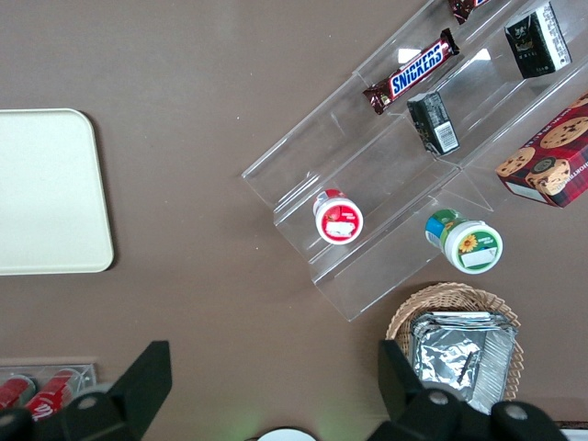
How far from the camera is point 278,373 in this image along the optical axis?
0.670 meters

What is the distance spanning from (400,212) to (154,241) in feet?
1.315

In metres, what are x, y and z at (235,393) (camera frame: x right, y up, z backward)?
(-0.119, -0.327, -0.679)

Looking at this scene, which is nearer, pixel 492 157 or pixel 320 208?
pixel 320 208

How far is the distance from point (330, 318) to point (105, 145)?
46.0 cm

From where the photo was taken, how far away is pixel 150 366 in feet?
0.401

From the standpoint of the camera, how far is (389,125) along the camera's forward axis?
0.558 metres

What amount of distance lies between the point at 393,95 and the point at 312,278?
11.69 inches

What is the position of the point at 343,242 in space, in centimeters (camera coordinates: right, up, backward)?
(4.7, -2.6, -39.3)

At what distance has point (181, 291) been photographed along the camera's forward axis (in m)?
0.624

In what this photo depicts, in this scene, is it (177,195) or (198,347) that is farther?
(198,347)

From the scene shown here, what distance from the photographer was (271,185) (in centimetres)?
57.7

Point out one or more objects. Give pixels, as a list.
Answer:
- cream tray [46,193]

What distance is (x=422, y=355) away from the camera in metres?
0.602

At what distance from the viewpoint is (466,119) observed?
55.2cm

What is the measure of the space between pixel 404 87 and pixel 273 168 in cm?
22.2

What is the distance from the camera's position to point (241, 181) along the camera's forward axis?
57.6 cm

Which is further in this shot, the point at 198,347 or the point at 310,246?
the point at 198,347
